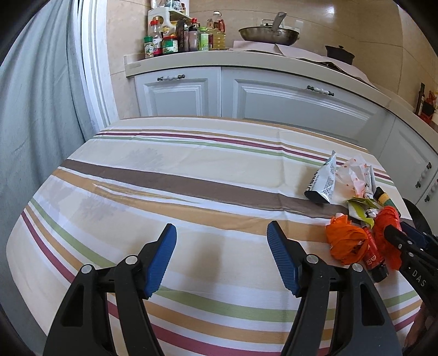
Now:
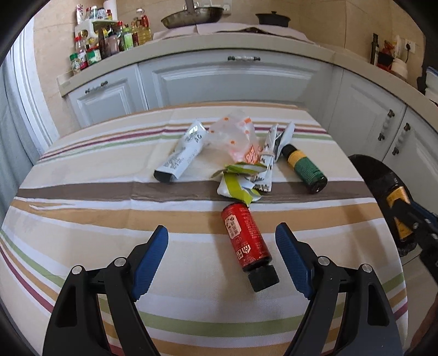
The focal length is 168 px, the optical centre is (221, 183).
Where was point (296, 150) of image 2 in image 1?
[383, 192]
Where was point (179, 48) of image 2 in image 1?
[266, 65]
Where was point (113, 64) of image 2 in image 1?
[195, 60]
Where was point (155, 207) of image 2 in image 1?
[309, 222]
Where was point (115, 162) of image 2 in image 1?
[242, 168]
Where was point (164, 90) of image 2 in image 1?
[241, 101]
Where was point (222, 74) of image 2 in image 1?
[298, 100]
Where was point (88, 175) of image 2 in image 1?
[206, 173]
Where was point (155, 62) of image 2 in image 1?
[239, 71]
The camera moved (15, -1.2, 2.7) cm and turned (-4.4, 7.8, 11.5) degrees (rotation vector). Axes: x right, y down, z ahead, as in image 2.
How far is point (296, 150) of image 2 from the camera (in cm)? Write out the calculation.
In image 1: (383, 192)
Lens distortion: too large to triangulate
Depth ≈ 18.4 cm
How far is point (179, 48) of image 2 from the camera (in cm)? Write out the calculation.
In image 1: (266, 65)
Lens distortion: too large to triangulate
Depth ≈ 42.4 cm
